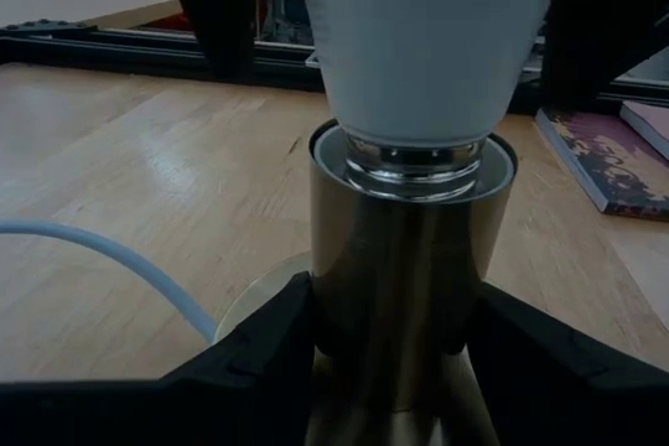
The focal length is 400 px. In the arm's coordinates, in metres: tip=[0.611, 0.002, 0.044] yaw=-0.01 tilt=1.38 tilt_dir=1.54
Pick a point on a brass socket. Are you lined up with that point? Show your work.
Brass socket: at (409, 278)
Where the gripper would land if it went straight down: (379, 370)
Gap right in the picture ≈ -0.003 m
Gap up in the picture ≈ -0.026 m, after correcting for the viewing angle (in raw pixels, the point is above the landing spot)
Picture right, in the arm's axes = (cos(yaw), sin(yaw)) = (cos(-0.01), sin(-0.01)) = (1.000, -0.010)
Picture up, in the arm's axes = (-sin(yaw), cos(yaw)) = (0.010, 1.000)
Move = gap right × picture right + gap up × picture up = -0.003 × (1.000, -0.010) + (-0.026) × (0.010, 1.000) = (-0.003, -0.026) m
Goal = tip + move = (0.611, 0.002) + (-0.003, -0.026) = (0.608, -0.024) m
Length of the move = √((-0.003)² + (-0.026)²) = 0.026 m
Lined up (within 0.02 m)? 0.026 ≥ 0.02, so no
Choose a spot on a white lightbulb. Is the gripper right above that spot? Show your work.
White lightbulb: at (426, 56)
Where the gripper would land if it went straight down: (379, 370)
Gap right in the picture ≈ -0.006 m, after correcting for the viewing angle (in raw pixels, the point is right of the landing spot)
Gap up in the picture ≈ -0.028 m, after correcting for the viewing angle (in raw pixels, the point is above the landing spot)
Picture right, in the arm's axes = (cos(yaw), sin(yaw)) = (cos(-0.01), sin(-0.01)) = (1.000, -0.010)
Picture up, in the arm's axes = (-sin(yaw), cos(yaw)) = (0.010, 1.000)
Move = gap right × picture right + gap up × picture up = -0.006 × (1.000, -0.010) + (-0.028) × (0.010, 1.000) = (-0.006, -0.028) m
Goal = tip + move = (0.611, 0.002) + (-0.006, -0.028) = (0.605, -0.026) m
Length of the move = √((-0.006)² + (-0.028)²) = 0.029 m
Lined up (within 0.02 m)? 0.029 ≥ 0.02, so no
